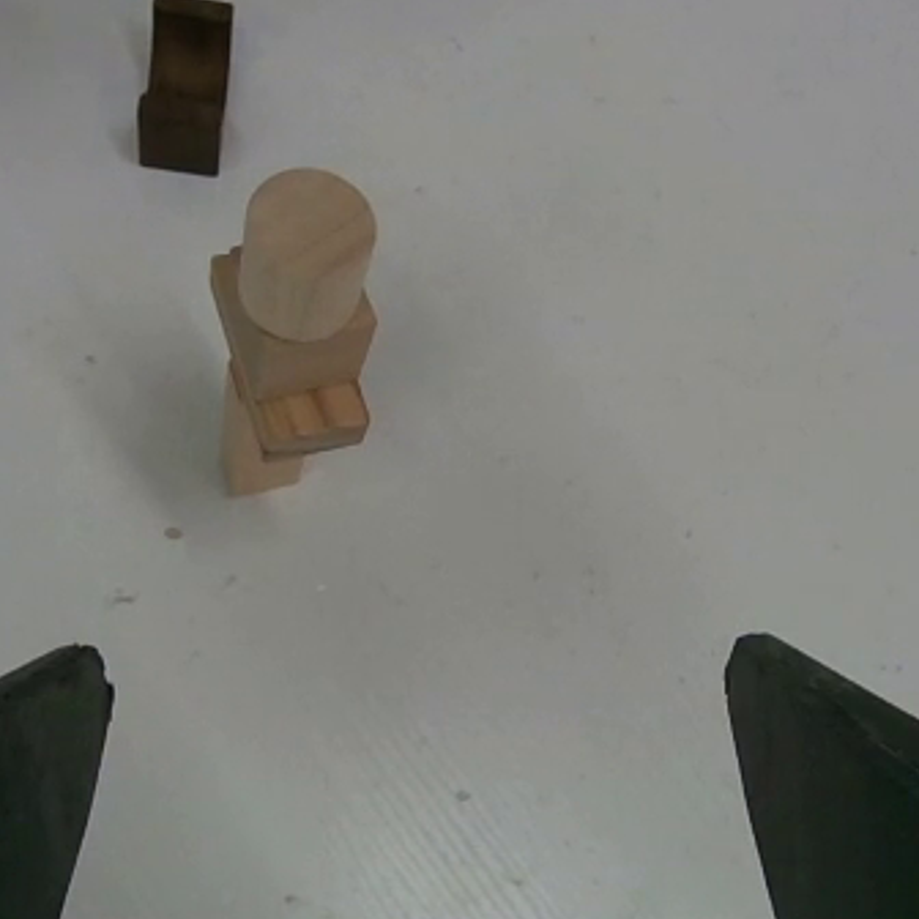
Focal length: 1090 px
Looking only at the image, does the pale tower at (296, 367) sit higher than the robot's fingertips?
yep
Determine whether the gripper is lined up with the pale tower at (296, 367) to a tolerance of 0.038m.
nope
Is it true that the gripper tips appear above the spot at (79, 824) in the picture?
yep
